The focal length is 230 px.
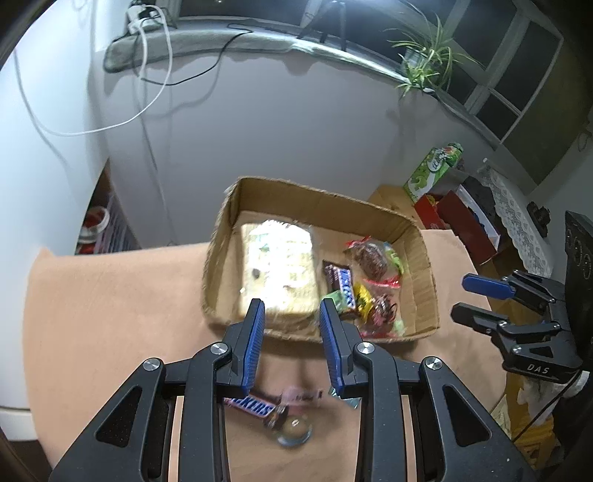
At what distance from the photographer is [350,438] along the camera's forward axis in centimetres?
18.3

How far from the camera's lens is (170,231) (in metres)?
0.804

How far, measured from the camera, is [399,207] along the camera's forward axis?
82.9 cm

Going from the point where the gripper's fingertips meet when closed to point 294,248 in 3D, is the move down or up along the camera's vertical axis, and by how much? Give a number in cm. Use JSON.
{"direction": "up", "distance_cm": 3.2}

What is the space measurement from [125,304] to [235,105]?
0.493 metres

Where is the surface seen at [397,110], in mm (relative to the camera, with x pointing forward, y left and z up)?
(556, -326, 419)

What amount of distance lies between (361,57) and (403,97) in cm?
17.4

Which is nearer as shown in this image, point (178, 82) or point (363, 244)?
point (363, 244)

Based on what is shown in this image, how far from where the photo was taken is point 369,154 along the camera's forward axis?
0.712 meters

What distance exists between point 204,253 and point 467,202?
3.211 ft

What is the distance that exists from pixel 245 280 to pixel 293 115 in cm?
49.6

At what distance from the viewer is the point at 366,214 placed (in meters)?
0.297

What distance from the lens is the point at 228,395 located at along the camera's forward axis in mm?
65

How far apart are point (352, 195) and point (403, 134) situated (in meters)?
0.330

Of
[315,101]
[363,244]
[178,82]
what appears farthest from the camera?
[315,101]

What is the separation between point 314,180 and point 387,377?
757 mm

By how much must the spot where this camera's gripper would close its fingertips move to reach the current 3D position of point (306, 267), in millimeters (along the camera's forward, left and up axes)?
(107, -15, 13)

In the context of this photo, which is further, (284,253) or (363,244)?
(363,244)

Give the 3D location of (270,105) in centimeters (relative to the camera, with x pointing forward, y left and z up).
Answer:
(49.2, 5.5, 35.3)

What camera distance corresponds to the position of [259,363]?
0.211 metres

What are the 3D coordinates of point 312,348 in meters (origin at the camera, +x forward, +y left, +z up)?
(0.234, -0.023, -0.113)

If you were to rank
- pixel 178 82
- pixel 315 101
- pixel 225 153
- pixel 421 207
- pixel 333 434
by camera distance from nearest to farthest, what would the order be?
1. pixel 333 434
2. pixel 178 82
3. pixel 315 101
4. pixel 225 153
5. pixel 421 207

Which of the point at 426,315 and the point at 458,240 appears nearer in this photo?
the point at 426,315

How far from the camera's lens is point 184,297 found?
0.224 meters

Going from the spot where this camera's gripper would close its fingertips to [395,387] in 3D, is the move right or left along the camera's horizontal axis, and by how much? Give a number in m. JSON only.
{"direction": "right", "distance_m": 0.032}

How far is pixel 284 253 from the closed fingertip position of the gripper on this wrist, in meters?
0.113

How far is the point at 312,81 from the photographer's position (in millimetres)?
449
